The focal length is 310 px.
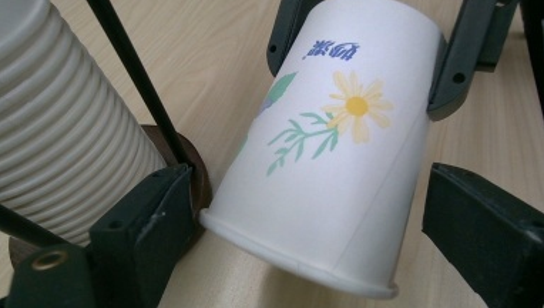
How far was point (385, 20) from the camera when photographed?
0.293ft

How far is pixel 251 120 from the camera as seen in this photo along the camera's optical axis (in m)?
0.21

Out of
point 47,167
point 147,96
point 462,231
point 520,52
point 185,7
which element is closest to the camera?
point 462,231

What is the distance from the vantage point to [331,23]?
93mm

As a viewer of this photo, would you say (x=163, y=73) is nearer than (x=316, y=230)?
No

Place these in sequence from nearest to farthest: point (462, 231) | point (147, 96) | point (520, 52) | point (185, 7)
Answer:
point (462, 231)
point (147, 96)
point (520, 52)
point (185, 7)

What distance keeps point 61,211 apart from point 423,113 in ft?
0.43

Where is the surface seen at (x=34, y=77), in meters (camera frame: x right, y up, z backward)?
(-0.070, 0.022, -0.092)

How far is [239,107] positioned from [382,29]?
0.478ft

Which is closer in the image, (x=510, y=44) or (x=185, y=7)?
(x=510, y=44)

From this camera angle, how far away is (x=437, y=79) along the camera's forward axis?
9.0 cm

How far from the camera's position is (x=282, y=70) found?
3.83 inches

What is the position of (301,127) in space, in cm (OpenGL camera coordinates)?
(0.8, 0.7, -7.9)

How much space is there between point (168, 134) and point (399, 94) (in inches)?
4.22

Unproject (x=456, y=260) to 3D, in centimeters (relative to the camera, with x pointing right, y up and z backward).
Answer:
(4.4, -2.6, -7.2)

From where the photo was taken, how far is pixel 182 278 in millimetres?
151

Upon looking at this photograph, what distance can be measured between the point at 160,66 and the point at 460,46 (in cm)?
23.6

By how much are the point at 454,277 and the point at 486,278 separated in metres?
0.09

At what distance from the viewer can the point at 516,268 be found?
53 millimetres

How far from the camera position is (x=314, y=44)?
0.09 m

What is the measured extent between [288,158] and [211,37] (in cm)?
24.1

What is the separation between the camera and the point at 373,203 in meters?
0.08

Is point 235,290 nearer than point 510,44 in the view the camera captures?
Yes
